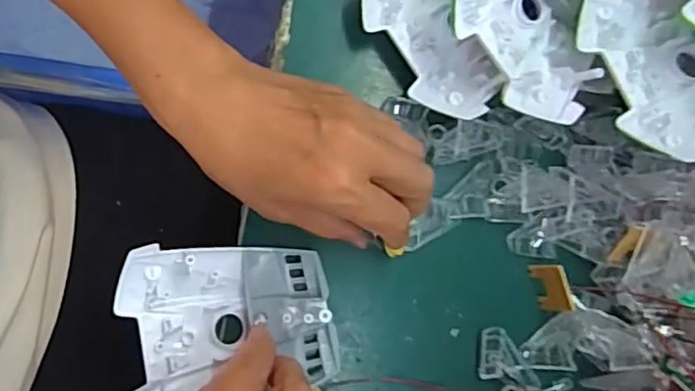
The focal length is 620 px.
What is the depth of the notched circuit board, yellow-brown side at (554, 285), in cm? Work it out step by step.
Edges: (544, 264), (559, 312)
Real size ≈ 2.8 cm
Size in pixels = √((559 − 544)² + (312 − 264)²) = 50 px
Distance from the camera = focal length × real size ÷ size in pixels = 620 × 2.8 ÷ 50 = 34.7 cm
